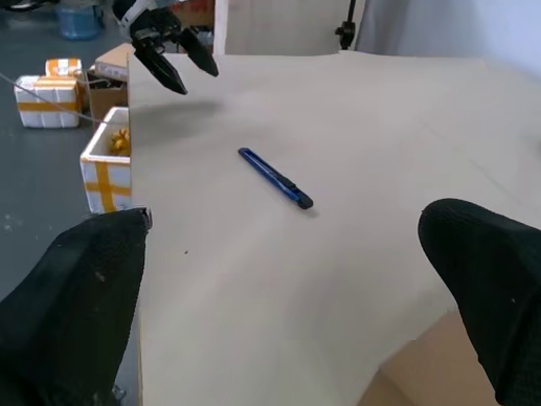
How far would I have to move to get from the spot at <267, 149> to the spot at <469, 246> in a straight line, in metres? 0.405m
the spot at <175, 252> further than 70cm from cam nope
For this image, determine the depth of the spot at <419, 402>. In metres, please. 0.181m
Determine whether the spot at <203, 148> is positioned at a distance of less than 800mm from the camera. yep
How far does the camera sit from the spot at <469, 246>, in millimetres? 83mm
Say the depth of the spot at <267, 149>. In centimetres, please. 47.8cm
